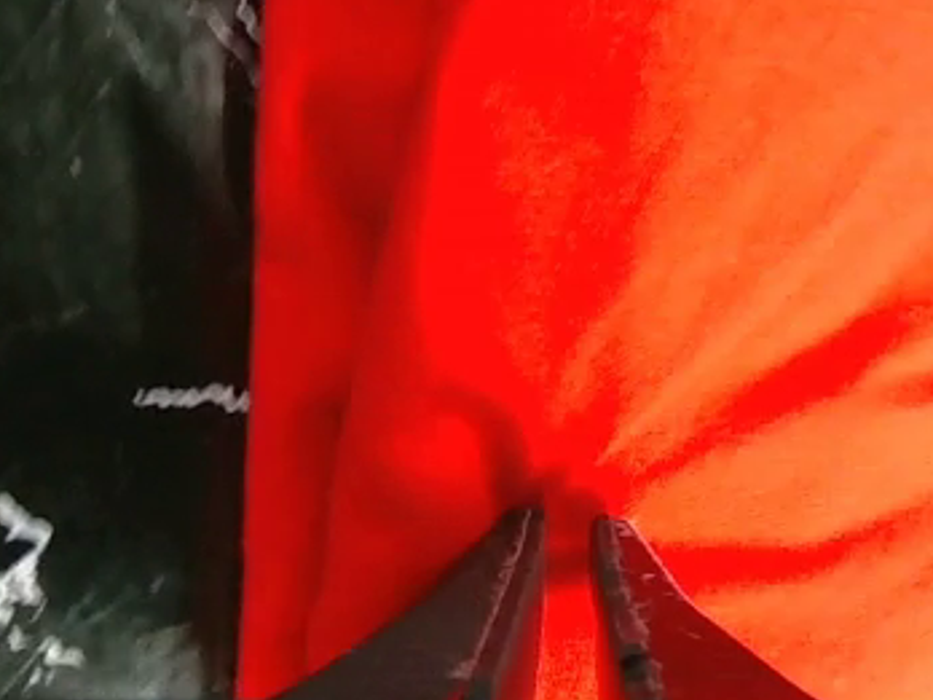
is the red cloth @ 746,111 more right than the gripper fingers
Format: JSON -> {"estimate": true}
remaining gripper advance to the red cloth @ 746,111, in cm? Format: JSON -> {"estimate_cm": 3.9}
